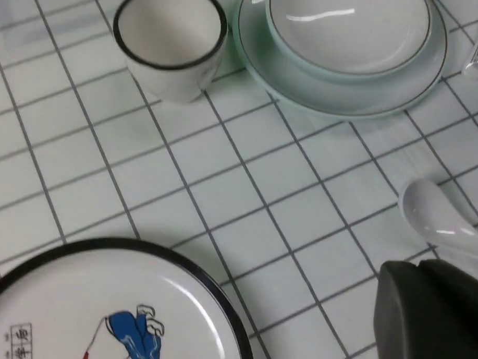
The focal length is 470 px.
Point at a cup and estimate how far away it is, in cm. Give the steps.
Position in the image: (170, 21)
Edge pixels: (113, 26), (222, 54)
Size in pixels = √((222 - 113)² + (54 - 26)²) = 113 px
Physical size ≈ 7.7 cm
Depth = focal length × physical size / size in pixels = 470 × 7.7 / 113 = 32.0 cm
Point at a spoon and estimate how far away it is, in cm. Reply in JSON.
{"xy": [432, 216], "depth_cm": 34.9}
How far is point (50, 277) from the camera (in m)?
0.314
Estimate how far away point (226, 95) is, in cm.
39.1
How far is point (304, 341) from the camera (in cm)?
31.8
